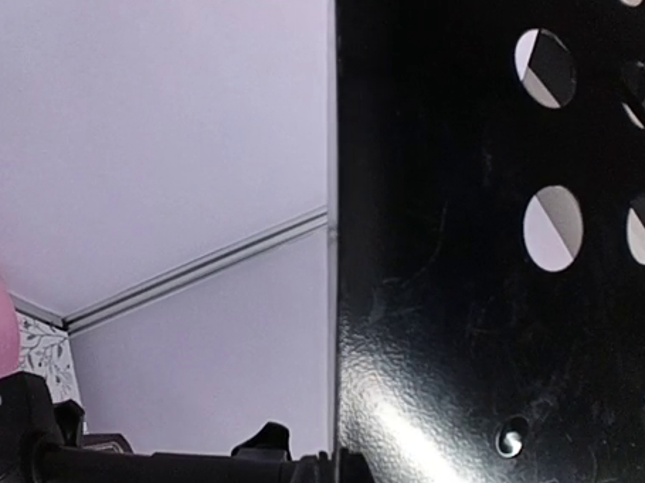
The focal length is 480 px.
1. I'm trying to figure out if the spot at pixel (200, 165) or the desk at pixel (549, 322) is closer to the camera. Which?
The desk at pixel (549, 322).
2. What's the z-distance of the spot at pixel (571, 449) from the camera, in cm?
Approximately 10.3cm.
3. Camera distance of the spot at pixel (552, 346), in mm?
Approximately 100mm.
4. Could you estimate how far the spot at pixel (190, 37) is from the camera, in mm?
Approximately 467mm.
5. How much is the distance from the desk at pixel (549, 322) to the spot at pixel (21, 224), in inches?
Approximately 27.0in.
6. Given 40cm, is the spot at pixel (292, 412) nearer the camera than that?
Nope.
